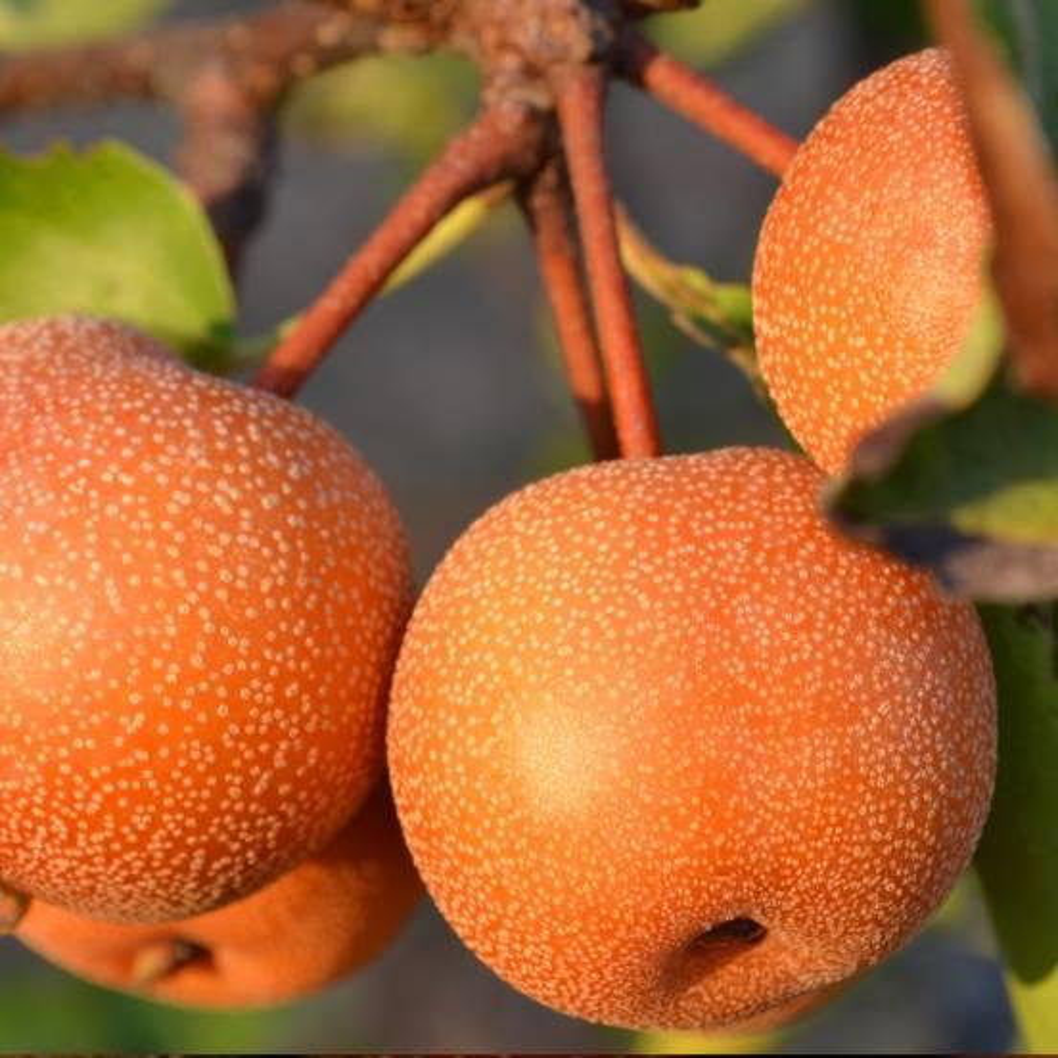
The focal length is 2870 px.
### What's the end-to-end length of the reddish brown stem at (606, 261) (centimetres)? Number only.
5.1

### dist the ripe orange pear at (687, 742) to the reddish brown stem at (606, 261) (centimetres)? Number only.
7.5

### Give me the range from the camera to the reddish brown stem at (606, 261). [centimetres] Number only.
37.1

### will need to grip the ripe orange pear at (687, 742), how wide is it
[centimetres] Number only.
7.0

